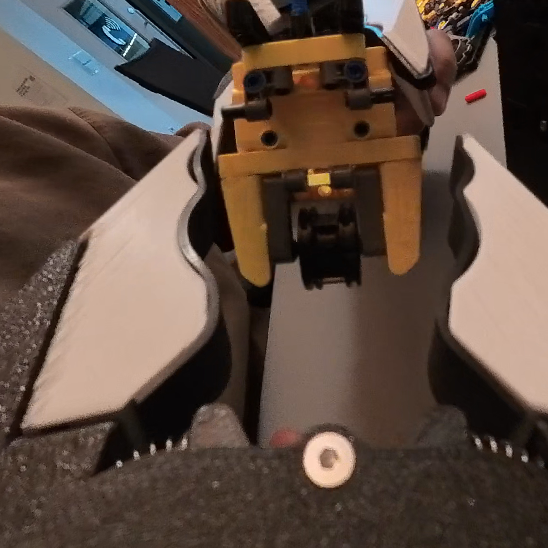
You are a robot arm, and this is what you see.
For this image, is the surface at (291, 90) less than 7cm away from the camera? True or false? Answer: false
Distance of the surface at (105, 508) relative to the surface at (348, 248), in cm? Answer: approx. 11.0cm
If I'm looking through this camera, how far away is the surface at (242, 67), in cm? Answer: approx. 14.1cm
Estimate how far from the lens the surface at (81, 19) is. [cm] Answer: approx. 413.0cm
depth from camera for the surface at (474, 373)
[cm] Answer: approx. 7.0cm
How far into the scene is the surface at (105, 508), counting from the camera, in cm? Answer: approx. 5.8cm
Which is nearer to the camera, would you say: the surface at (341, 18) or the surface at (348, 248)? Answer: the surface at (341, 18)
